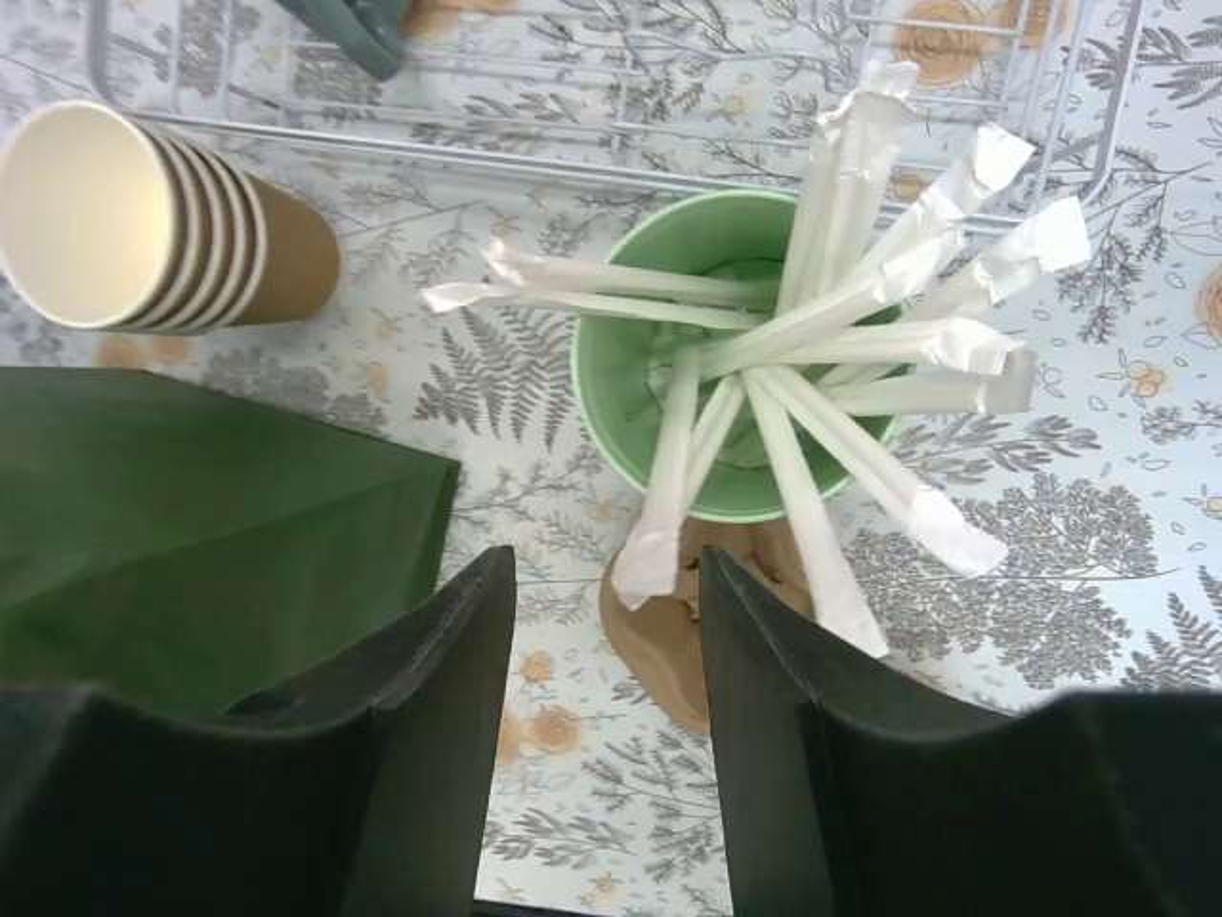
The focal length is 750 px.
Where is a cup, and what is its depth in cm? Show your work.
Position in the image: (90, 211)
Edges: (93, 104), (93, 327)
Size in pixels = 327 - 104 = 223 px
Real size ≈ 8.6 cm
Distance from the camera = focal length × real size / size in pixels = 750 × 8.6 / 223 = 28.9 cm
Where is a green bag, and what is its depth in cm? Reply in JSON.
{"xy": [201, 543], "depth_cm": 22.9}
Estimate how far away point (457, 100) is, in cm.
40.1
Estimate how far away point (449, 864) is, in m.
0.090
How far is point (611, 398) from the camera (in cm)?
27.2
